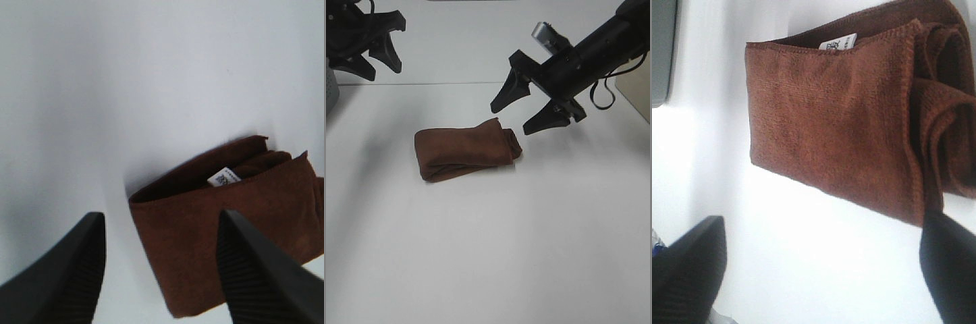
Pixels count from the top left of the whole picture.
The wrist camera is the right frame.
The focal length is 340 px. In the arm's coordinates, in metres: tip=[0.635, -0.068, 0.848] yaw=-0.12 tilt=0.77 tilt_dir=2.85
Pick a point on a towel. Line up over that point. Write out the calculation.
Towel: pixel (861, 115)
Where the gripper would land: (948, 171)
Error right in the image ≈ -0.027 m
Error up in the image ≈ 0.036 m
Image right, in the arm's axes = (cos(yaw), sin(yaw)) = (cos(-0.12), sin(-0.12)) = (0.993, -0.120)
Image up, in the arm's axes = (-sin(yaw), cos(yaw)) = (0.120, 0.993)
Move = error right × image right + error up × image up = -0.027 × (0.993, -0.120) + 0.036 × (0.120, 0.993) = (-0.022, 0.039) m
New position = tip + move = (0.635, -0.068) + (-0.022, 0.039) = (0.613, -0.029) m
Distance to move = √((-0.022)² + 0.039²) = 0.045 m
Lined up already (within 0.02 m)? 0.045 ≥ 0.02, so no
